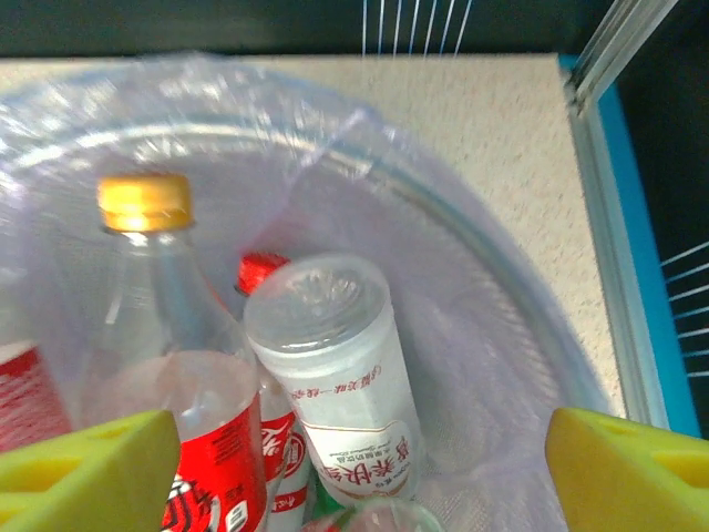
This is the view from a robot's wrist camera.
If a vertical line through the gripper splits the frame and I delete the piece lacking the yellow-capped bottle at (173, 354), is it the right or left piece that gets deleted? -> right
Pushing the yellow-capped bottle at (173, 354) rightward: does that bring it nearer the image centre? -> yes
